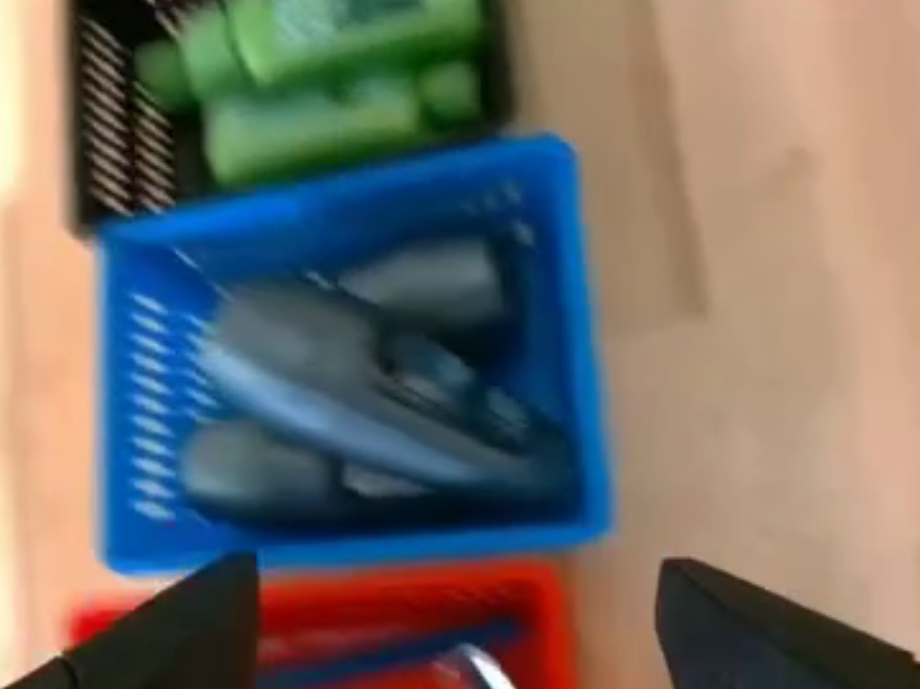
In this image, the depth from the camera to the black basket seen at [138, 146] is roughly 12 inches.
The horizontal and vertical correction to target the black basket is 4 inches left and 2 inches up.
